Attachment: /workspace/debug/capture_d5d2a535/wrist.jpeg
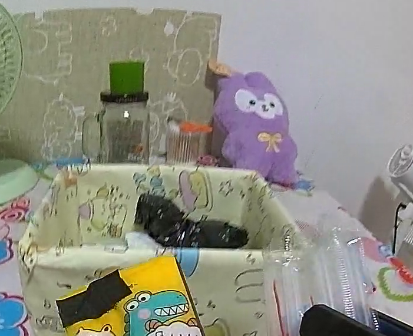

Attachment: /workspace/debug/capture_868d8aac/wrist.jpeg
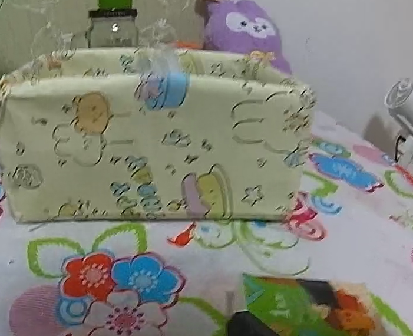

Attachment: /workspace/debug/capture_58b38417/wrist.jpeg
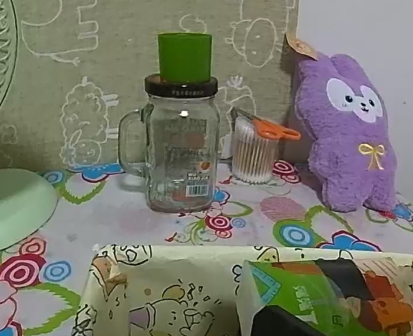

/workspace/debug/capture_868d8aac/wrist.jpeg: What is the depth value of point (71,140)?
20.0 cm, roughly.
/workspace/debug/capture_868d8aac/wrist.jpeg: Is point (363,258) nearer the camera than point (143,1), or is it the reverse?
The nearer one is point (363,258).
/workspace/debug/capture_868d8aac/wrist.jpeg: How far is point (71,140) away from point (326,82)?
~72.7 cm
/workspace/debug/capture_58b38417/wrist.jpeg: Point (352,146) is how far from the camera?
It's roughly 42.2 cm from the lens.
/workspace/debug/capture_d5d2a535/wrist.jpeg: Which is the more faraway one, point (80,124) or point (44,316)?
point (80,124)
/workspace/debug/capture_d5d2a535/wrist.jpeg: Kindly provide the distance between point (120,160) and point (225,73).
Estimated: 26.8 cm.
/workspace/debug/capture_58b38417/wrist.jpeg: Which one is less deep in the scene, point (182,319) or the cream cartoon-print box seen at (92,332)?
The cream cartoon-print box seen at (92,332), by the look of it.
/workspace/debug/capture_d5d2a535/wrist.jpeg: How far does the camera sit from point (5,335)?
The camera is 24.0 cm from point (5,335).
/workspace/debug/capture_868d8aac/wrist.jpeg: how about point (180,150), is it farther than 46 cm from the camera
No
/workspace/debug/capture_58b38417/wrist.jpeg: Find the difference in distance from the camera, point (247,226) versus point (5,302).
I'd say 13.0 cm.
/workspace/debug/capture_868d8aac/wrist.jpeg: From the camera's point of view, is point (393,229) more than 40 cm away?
No
